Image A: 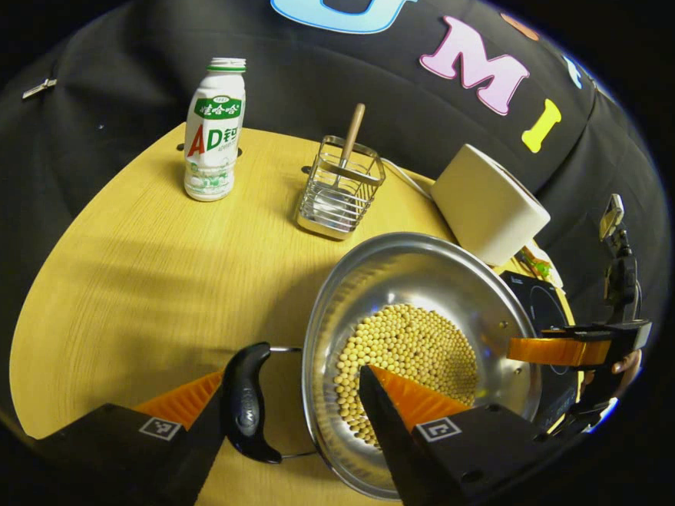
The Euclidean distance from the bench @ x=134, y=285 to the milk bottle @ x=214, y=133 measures 18.3 centimetres.
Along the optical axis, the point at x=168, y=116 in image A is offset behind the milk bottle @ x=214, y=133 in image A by 20.0 centimetres.
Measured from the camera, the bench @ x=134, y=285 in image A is 16.3 centimetres away.
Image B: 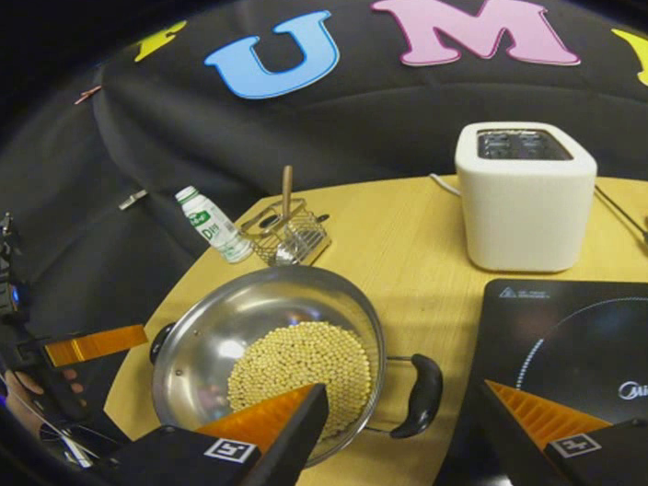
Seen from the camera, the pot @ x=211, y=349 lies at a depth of 29.7 centimetres.
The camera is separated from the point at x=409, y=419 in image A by 7.9 centimetres.
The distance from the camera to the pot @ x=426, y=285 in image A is 28.1 centimetres.
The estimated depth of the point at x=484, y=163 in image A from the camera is 37.1 centimetres.
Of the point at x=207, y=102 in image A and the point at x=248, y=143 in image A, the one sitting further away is the point at x=248, y=143 in image A.
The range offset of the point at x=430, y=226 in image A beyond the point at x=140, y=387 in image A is 32.9 centimetres.
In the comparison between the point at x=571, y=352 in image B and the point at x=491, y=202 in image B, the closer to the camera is the point at x=571, y=352 in image B.
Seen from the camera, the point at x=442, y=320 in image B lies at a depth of 25.8 centimetres.
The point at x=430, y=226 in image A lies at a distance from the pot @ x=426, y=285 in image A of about 20.0 centimetres.
